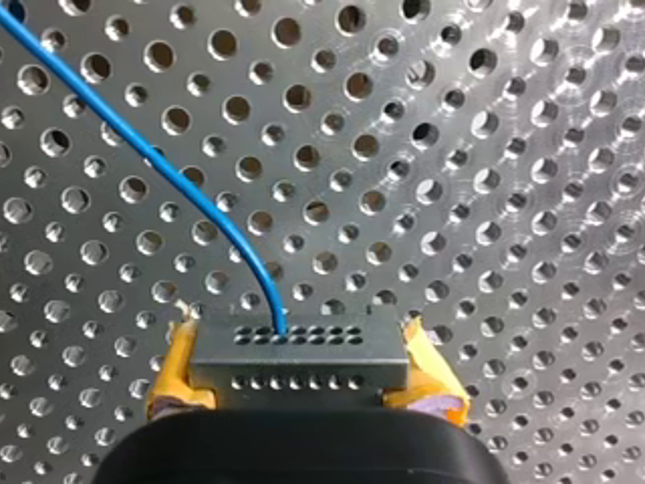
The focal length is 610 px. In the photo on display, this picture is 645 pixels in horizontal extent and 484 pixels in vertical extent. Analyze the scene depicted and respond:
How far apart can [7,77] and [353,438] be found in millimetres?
165

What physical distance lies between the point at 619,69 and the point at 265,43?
0.12 metres

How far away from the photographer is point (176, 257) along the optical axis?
0.22 meters

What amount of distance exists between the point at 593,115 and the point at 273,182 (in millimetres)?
111

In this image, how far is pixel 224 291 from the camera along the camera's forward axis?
22.5cm

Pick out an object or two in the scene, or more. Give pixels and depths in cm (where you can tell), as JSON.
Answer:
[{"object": "small grey block connector", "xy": [299, 349], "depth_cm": 12.4}, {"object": "thin blue cable", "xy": [162, 168]}]

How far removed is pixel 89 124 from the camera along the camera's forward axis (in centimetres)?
19.5

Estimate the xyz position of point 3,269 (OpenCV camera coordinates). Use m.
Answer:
(-0.114, 0.010, 0.211)

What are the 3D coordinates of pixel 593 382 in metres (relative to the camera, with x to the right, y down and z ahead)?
(0.113, 0.059, 0.261)

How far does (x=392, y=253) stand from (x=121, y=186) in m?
0.10

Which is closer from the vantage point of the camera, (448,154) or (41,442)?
(448,154)

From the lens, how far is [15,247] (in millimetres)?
209

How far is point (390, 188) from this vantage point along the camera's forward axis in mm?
215

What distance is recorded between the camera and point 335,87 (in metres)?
0.20

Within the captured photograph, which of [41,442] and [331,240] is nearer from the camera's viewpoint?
[331,240]

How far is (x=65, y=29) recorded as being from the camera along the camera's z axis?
7.21 inches

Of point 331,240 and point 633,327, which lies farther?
point 633,327

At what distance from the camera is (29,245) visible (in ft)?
0.69
